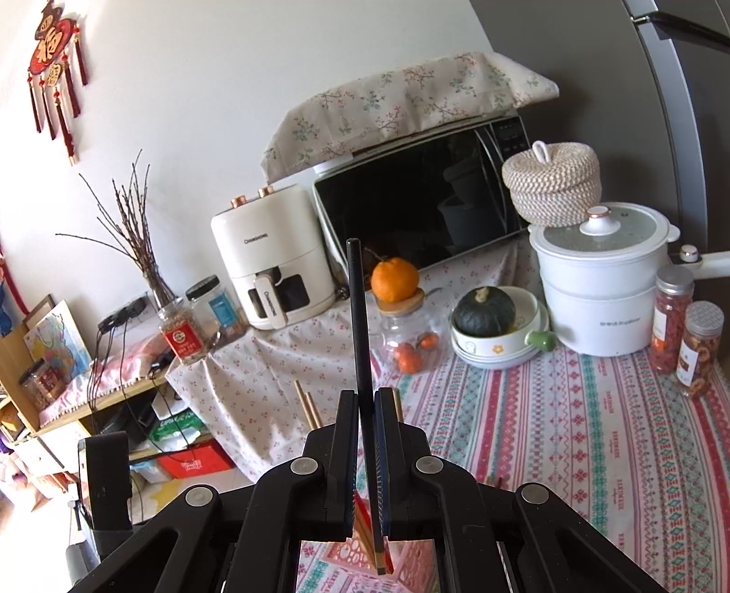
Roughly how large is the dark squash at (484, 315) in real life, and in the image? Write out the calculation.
Actual span ≈ 8.1 cm
Opposite edges: (484, 286), (484, 337)
Span in pixels = 337 - 286 = 51 px
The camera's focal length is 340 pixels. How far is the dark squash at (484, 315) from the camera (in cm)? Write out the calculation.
Depth = focal length * actual span / span in pixels = 340 * 8.1 / 51 = 54.0 cm
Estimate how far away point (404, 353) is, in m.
0.610
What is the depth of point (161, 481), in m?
0.978
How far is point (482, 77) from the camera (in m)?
0.518
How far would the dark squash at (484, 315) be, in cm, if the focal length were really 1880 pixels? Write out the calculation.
Depth = focal length * actual span / span in pixels = 1880 * 8.1 / 51 = 298.6 cm
